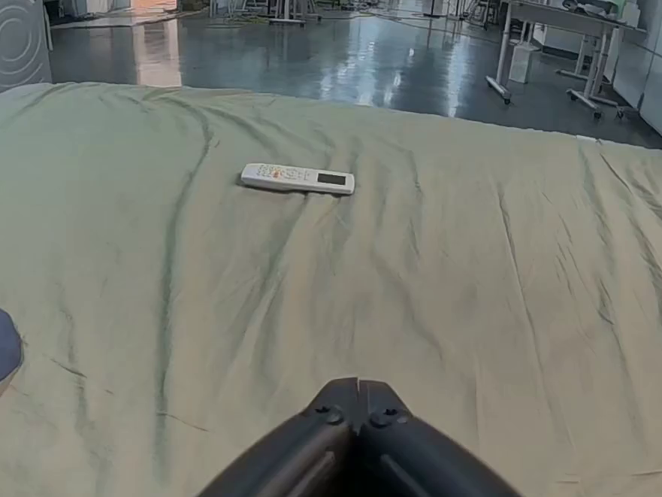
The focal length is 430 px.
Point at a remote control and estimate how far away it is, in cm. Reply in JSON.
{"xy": [282, 178], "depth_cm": 58.0}
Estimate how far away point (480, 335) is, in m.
0.37
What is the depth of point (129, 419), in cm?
26.4
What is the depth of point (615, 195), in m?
0.64
